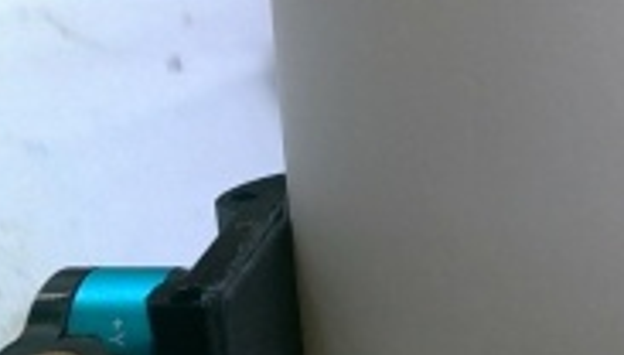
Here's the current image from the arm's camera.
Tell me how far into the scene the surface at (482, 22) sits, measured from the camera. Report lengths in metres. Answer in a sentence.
In camera coordinates, the surface at (482, 22) has a depth of 0.06 m.

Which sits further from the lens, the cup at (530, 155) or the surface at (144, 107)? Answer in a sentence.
Depth comparison of the surface at (144, 107) and the cup at (530, 155): the farther is the surface at (144, 107).

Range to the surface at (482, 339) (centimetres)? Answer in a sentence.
The z-distance from the camera to the surface at (482, 339) is 7 cm.

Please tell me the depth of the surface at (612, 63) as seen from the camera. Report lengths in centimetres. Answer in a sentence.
The estimated depth of the surface at (612, 63) from the camera is 6 cm.

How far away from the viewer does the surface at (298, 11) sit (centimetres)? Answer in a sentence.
The estimated depth of the surface at (298, 11) from the camera is 8 cm.

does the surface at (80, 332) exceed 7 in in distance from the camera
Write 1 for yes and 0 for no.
0

